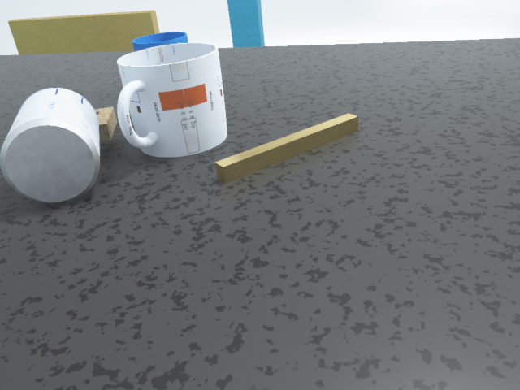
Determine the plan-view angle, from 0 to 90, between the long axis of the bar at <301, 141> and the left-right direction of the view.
35°.
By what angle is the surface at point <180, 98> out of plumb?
1°.
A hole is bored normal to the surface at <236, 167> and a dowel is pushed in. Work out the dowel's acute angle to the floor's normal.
89°.
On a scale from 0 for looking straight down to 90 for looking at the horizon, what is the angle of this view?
62°.
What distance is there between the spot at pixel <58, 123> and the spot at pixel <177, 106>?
11 cm.
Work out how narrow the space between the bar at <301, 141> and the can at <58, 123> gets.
9 cm.
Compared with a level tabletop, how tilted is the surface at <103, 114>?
0°.
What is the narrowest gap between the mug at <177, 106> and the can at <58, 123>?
2 cm.
